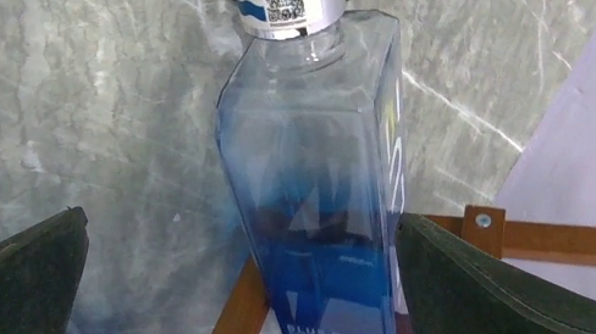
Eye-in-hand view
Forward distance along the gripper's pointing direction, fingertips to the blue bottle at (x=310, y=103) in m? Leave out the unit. 0.037
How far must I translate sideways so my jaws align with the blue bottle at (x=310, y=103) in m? 0.022 right
